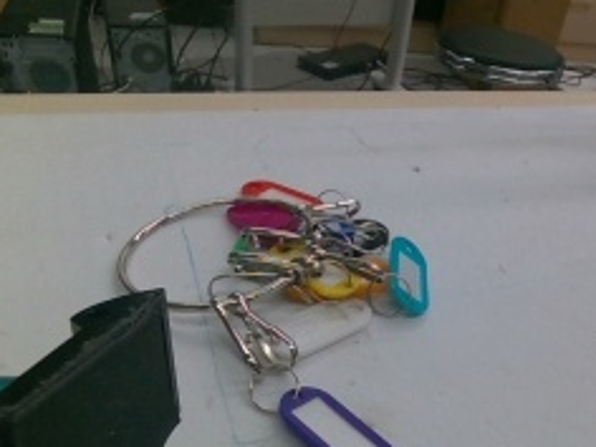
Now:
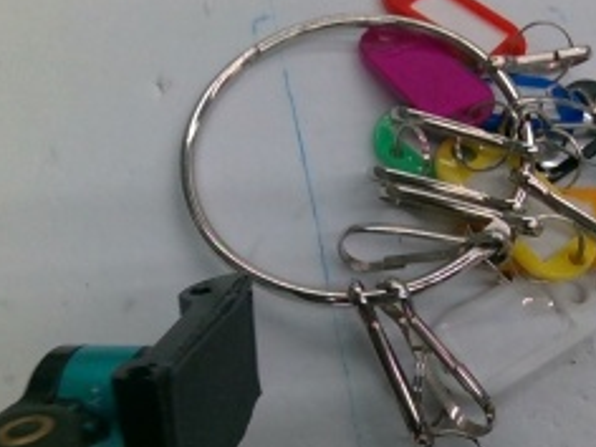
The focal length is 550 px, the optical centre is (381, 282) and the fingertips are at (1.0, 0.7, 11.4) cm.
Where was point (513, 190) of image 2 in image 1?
[308, 256]
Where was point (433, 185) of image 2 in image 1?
[262, 257]
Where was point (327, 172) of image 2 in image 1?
[206, 268]
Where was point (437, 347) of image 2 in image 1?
[261, 323]
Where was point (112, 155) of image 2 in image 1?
[77, 267]
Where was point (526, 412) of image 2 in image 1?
[328, 367]
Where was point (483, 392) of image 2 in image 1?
[290, 339]
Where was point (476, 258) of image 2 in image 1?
[284, 281]
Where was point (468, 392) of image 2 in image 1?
[279, 339]
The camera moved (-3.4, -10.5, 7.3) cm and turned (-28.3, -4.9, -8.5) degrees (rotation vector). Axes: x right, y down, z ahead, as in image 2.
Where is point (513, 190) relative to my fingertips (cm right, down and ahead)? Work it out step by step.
Same point in image 1: (308, 256)
Lens distortion: small
With the camera's turn undone = (308, 256) rotated by (28.3, 4.9, 8.5) degrees = (376, -56)
Shift in y = -56 − 190 = -246 px
Pixels from centre = -56 − 282 = -338 px
Depth = (focal length × move down − pixels from centre × move ahead) / shift = (550 × (-10.5) − (-338) × 7.3) / (-246) = (-5775 − (-2467.4)) / (-246) = -3307.6 / (-246) = 13.4 cm
Right of the camera = (x − centre x) × depth / focal length = (513 − 381) × 13.4 / 550 = 3.2 cm
Down from the camera = (y − centre y) × depth / focal length = (190 − 282) × 13.4 / 550 = -2.2 cm
From the fingertips = (right, down, depth) − fingertips = (3.2, -2.2, 13.4) − (1.0, 0.7, 11.4) = (2.2, -2.9, 2.0) cm
Between the fingers? no
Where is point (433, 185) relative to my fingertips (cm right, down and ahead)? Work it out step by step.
Same point in image 1: (262, 257)
Lens distortion: small
With the camera's turn undone = (262, 257) rotated by (28.3, 4.9, 8.5) degrees = (324, -61)
Shift in y = -61 − 185 = -246 px
Pixels from centre = -61 − 282 = -343 px
Depth = (focal length × move down − pixels from centre × move ahead) / shift = (550 × (-10.5) − (-343) × 7.3) / (-246) = (-5775 − (-2503.9)) / (-246) = -3271.1 / (-246) = 13.3 cm
Right of the camera = (x − centre x) × depth / focal length = (433 − 381) × 13.3 / 550 = 1.3 cm
Down from the camera = (y − centre y) × depth / focal length = (185 − 282) × 13.3 / 550 = -2.3 cm
From the fingertips = (right, down, depth) − fingertips = (1.3, -2.3, 13.3) − (1.0, 0.7, 11.4) = (0.3, -3.0, 1.9) cm
Between the fingers? no
